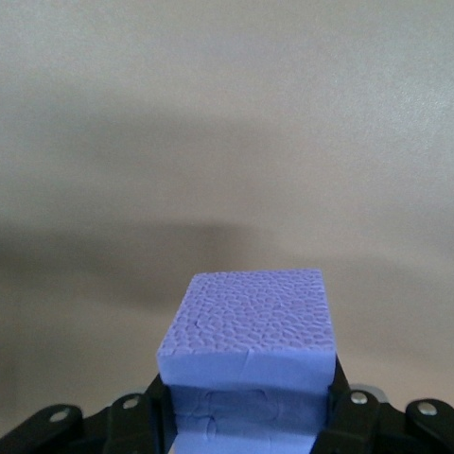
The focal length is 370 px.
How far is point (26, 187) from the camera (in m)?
0.25
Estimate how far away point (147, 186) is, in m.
0.25
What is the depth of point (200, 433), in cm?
12.3
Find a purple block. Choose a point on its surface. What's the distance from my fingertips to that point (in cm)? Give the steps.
Where the fingertips would meet: at (255, 361), depth ≈ 16.4 cm
Purple block: at (246, 355), depth ≈ 11.5 cm
Forward = object depth − fingertip depth = 11.5 − 16.4 = -4.9 cm
Right of the fingertips ≈ 0.0 cm
Down from the fingertips ≈ -2.0 cm
Distance = √(forward² + right² + down²) = √((-4.9)² + 0.0² + (-2.0)²) = 5.3 cm
